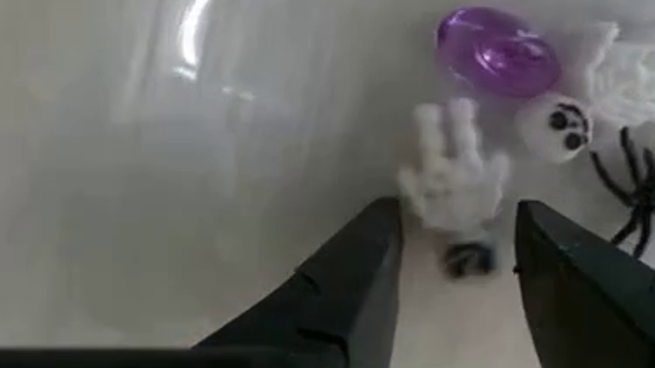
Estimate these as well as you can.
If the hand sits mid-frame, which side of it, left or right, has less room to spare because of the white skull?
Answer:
Right
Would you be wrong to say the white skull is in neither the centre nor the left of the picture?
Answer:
No
